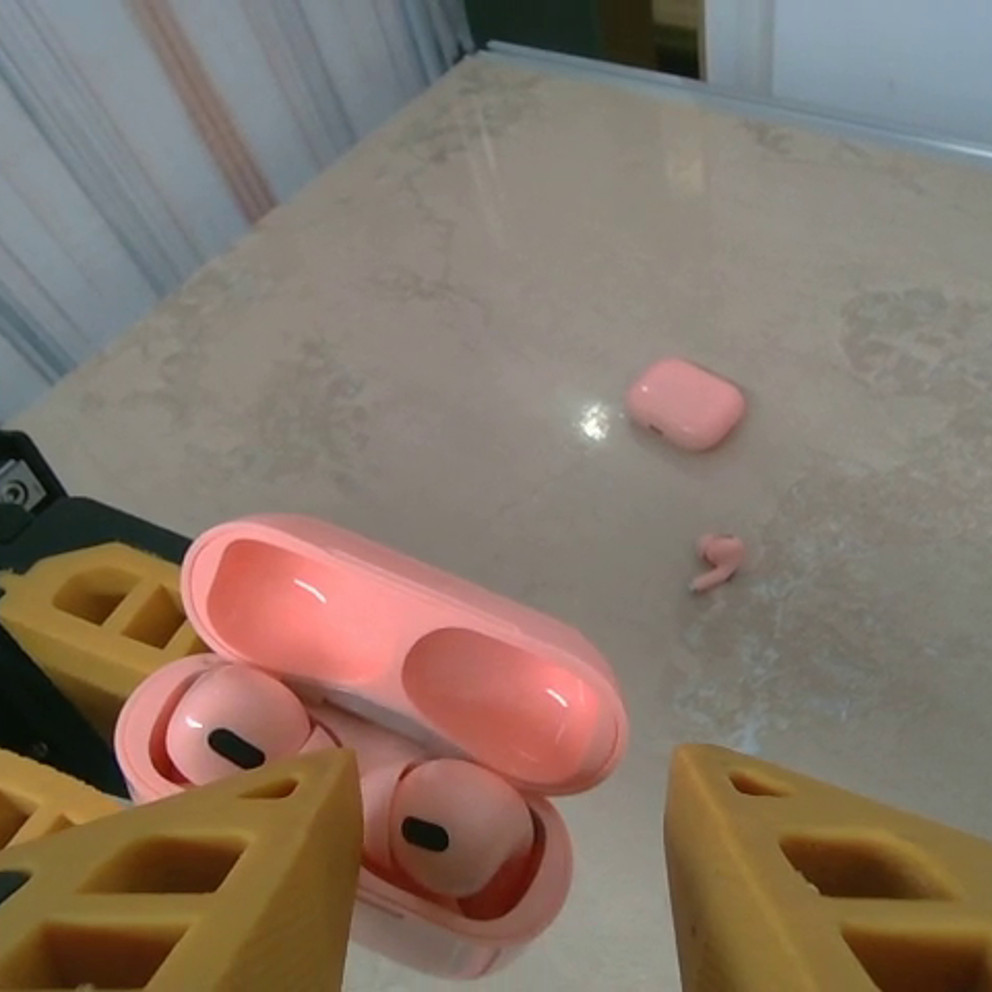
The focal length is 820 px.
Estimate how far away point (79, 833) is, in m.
0.071
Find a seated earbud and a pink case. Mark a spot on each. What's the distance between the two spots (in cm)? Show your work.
Seated earbud: at (461, 821), depth ≈ 9.4 cm
Pink case: at (676, 397), depth ≈ 43.5 cm
Offset across the image ≈ 12.9 cm
Depth offset = 43.5 - 9.4 = 34.1 cm
Distance = √(offset across the image² + depth offset²) = √(12.9² + 34.1²) = 36.5 cm
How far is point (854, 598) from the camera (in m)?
0.370
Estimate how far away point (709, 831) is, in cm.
7.6
